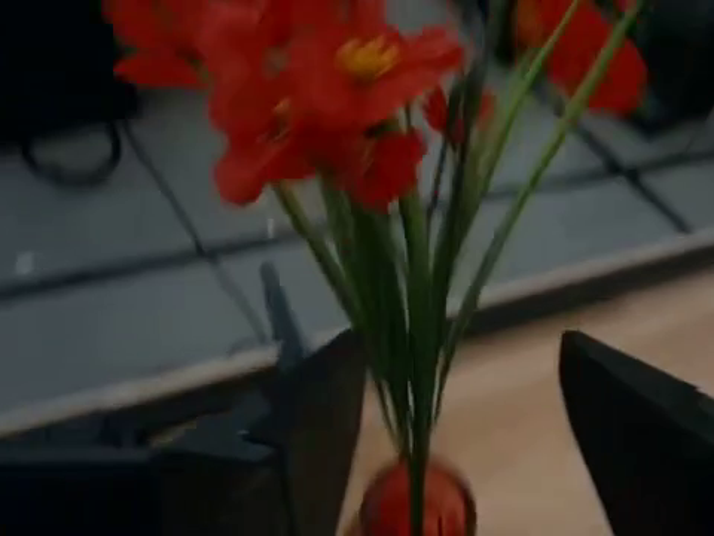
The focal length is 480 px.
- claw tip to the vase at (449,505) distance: 4 in.
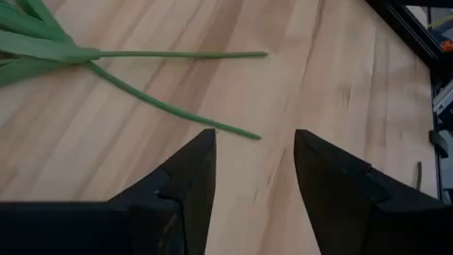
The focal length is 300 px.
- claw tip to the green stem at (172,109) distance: 7 in.
